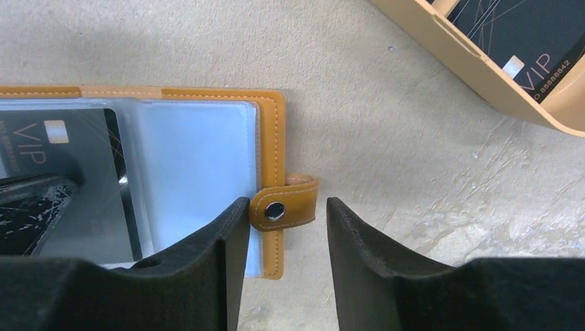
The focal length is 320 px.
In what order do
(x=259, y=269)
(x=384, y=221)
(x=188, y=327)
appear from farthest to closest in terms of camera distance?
(x=384, y=221), (x=259, y=269), (x=188, y=327)

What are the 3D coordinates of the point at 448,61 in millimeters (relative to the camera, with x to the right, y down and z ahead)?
(72, -48, 146)

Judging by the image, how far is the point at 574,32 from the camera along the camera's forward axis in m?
0.15

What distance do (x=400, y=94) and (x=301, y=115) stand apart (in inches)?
2.08

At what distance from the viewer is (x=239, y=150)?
0.15 metres

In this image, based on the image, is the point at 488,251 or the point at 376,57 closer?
the point at 376,57

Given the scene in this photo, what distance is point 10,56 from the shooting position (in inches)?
5.77

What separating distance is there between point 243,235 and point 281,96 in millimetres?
66

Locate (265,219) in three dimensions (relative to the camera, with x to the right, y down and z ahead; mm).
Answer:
(-13, 26, 151)

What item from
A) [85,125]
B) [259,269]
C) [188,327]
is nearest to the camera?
[188,327]

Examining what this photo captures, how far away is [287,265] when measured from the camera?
19.8 cm

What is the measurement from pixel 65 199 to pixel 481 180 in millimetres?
221

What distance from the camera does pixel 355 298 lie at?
91mm

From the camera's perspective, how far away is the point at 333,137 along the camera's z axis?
172mm

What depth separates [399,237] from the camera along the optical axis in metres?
0.20

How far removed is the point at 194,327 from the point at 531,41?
0.612ft

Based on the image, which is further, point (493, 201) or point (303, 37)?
point (493, 201)

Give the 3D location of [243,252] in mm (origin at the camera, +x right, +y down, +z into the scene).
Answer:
(-20, 36, 132)

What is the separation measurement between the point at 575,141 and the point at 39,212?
0.915 feet

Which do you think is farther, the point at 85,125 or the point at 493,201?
the point at 493,201

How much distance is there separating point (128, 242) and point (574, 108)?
242 mm

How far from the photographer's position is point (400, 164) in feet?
0.59

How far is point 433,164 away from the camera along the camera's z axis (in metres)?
0.18
